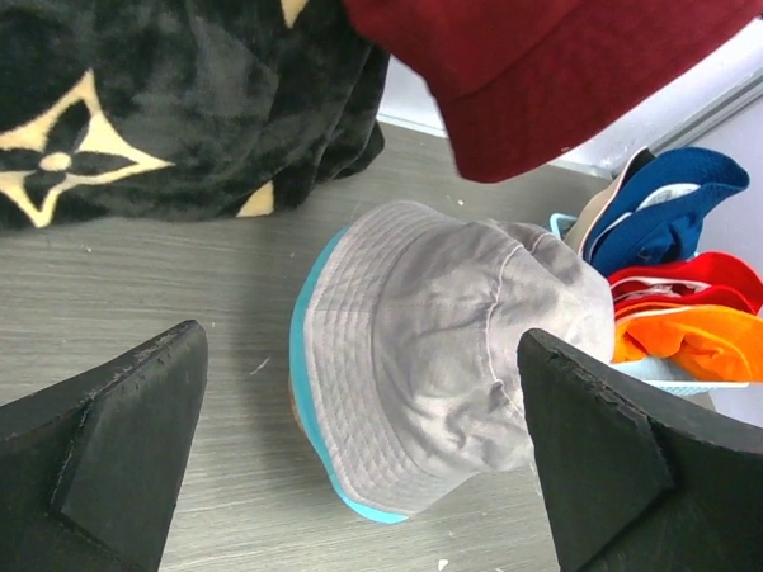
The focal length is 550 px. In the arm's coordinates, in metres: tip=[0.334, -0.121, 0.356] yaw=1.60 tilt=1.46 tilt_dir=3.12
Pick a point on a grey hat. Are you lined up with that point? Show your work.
Grey hat: at (429, 287)
Going straight down, the gripper lands at: (153, 518)
Error right in the picture ≈ 0.102 m
Error up in the picture ≈ 0.106 m
Picture right, in the arm's axes = (cos(yaw), sin(yaw)) = (cos(1.60), sin(1.60)) = (-0.029, 1.000)
Picture up, in the arm's axes = (-sin(yaw), cos(yaw)) = (-1.000, -0.029)
Move = error right · picture right + error up · picture up = 0.102 · (-0.029, 1.000) + 0.106 · (-1.000, -0.029) = (-0.109, 0.099) m
New position = tip + move = (0.334, -0.121) + (-0.109, 0.099) = (0.225, -0.022) m
Length of the move = √((-0.109)² + 0.099²) = 0.147 m
Lined up (within 0.02 m)? 0.147 ≥ 0.02, so no
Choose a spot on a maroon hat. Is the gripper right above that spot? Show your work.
Maroon hat: at (541, 46)
Going straight down, the gripper lands at: (153, 518)
Error right in the picture ≈ 0.072 m
Error up in the picture ≈ 0.143 m
Picture right, in the arm's axes = (cos(yaw), sin(yaw)) = (cos(1.60), sin(1.60)) = (-0.029, 1.000)
Picture up, in the arm's axes = (-sin(yaw), cos(yaw)) = (-1.000, -0.029)
Move = error right · picture right + error up · picture up = 0.072 · (-0.029, 1.000) + 0.143 · (-1.000, -0.029) = (-0.145, 0.068) m
New position = tip + move = (0.334, -0.121) + (-0.145, 0.068) = (0.189, -0.053) m
Length of the move = √((-0.145)² + 0.068²) = 0.160 m
Lined up (within 0.02 m)? 0.160 ≥ 0.02, so no
